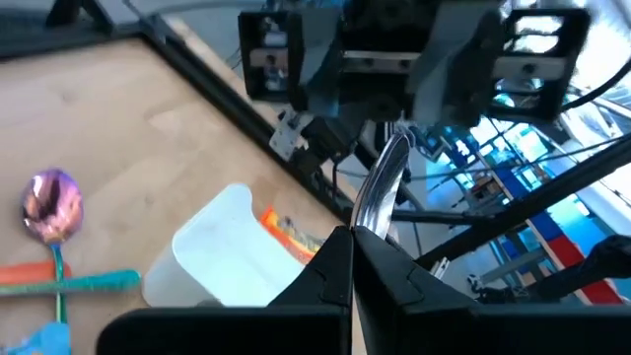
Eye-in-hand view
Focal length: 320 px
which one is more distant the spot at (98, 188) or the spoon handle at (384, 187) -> The spot at (98, 188).
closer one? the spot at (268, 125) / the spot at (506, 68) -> The spot at (506, 68).
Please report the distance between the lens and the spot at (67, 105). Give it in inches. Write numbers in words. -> Fourteen inches.
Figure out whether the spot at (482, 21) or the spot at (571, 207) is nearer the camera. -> The spot at (482, 21).
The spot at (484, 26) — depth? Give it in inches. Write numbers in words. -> Six inches.
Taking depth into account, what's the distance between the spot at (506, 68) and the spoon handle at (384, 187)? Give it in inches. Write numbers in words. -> Four inches.
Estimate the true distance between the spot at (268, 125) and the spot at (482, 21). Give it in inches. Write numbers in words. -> Twenty-one inches.
